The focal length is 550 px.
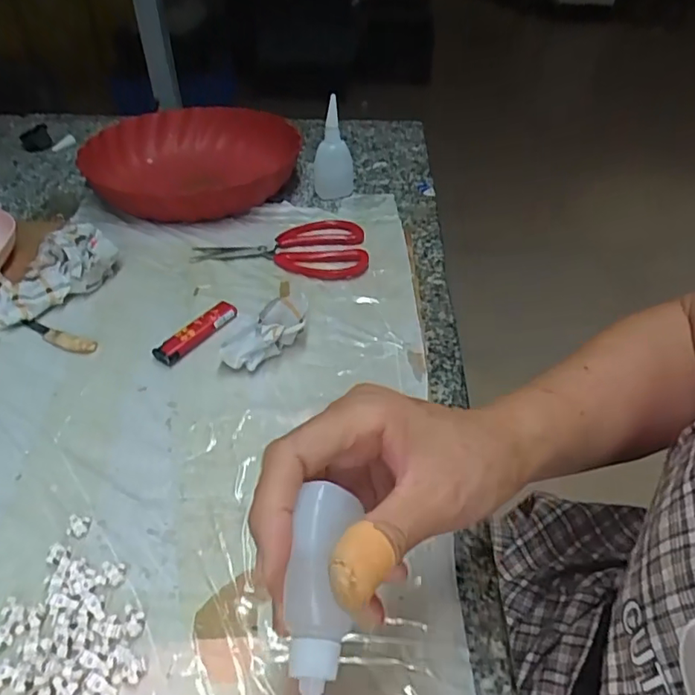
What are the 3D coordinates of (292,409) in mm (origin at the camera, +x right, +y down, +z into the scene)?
(-39, 44, 391)

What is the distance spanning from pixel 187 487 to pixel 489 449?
0.203 m

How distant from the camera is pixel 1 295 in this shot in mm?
467

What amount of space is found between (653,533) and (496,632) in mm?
101

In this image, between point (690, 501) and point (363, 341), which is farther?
point (363, 341)

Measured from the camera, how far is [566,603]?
369 mm

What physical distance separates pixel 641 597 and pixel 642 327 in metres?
0.187

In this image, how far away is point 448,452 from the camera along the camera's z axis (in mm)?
221

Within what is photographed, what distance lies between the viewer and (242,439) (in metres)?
0.370

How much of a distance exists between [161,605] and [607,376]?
27.5 cm

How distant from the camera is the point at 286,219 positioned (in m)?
0.599

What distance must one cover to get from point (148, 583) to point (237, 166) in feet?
1.895

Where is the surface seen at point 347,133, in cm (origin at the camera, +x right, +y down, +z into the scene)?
(0.1, -31.6, 81.5)

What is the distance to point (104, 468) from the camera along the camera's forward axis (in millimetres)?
355

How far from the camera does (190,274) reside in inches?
20.26

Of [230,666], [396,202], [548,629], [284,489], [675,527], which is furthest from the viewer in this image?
[396,202]

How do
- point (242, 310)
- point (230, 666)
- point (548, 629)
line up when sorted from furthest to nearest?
point (242, 310) → point (548, 629) → point (230, 666)

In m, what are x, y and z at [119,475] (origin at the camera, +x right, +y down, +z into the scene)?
(-0.145, 0.082, 0.351)

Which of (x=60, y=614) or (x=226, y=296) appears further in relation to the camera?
(x=226, y=296)

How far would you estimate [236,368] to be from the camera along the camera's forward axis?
1.347 ft

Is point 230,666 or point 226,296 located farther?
point 226,296

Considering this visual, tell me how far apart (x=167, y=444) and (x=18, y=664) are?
0.140 m

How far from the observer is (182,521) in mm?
329
